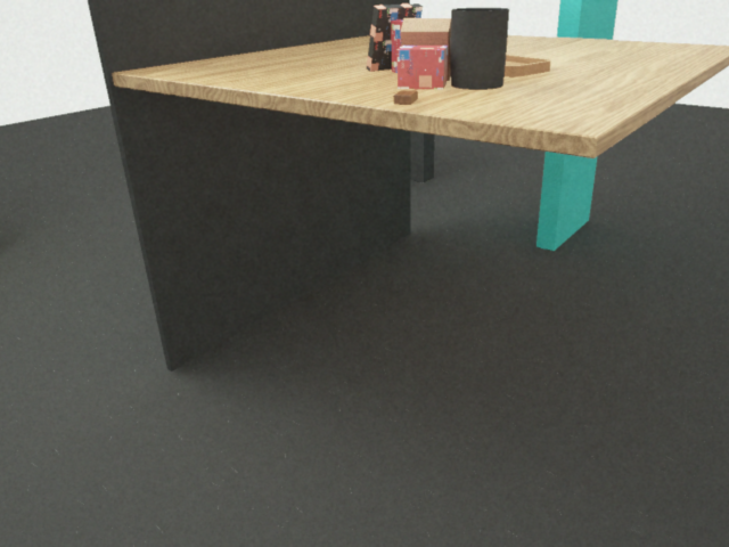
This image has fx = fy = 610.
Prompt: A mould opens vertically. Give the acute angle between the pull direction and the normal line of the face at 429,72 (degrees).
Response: 90

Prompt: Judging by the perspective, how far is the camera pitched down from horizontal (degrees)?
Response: 26

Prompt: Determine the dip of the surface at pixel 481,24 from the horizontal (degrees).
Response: 90

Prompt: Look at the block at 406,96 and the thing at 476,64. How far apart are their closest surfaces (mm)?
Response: 132

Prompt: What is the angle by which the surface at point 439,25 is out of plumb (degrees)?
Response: 64

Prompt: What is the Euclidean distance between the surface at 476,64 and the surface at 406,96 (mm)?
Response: 187

